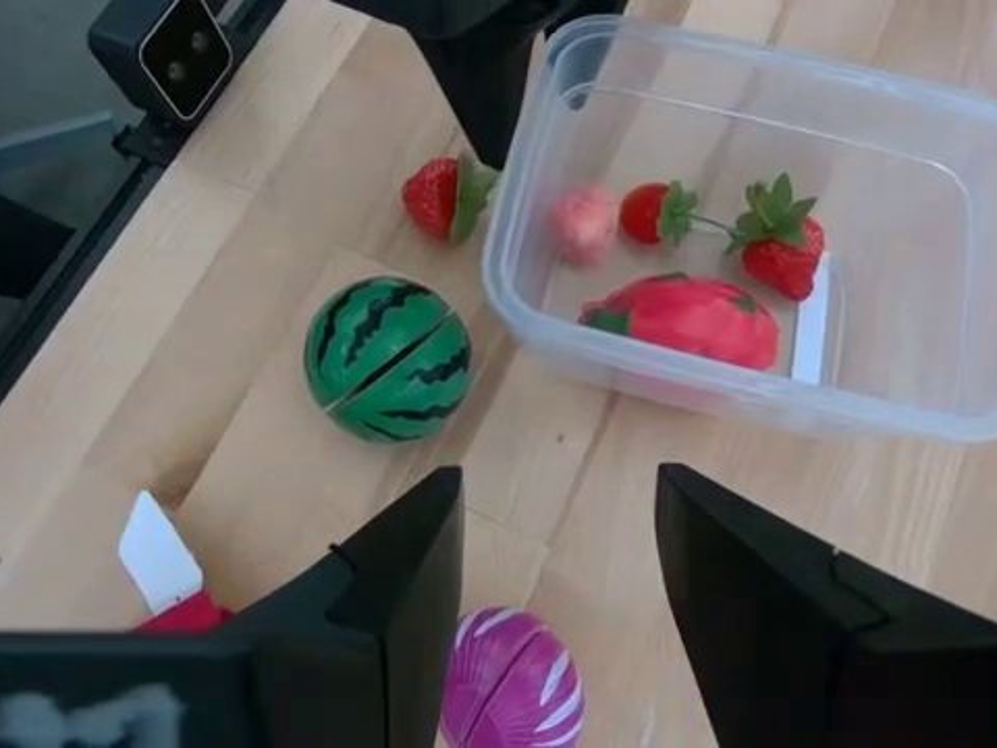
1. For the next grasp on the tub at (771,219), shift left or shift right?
That's right.
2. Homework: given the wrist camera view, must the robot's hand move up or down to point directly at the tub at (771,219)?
Should be up.
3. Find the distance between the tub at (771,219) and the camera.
Depth: 10.7 in.
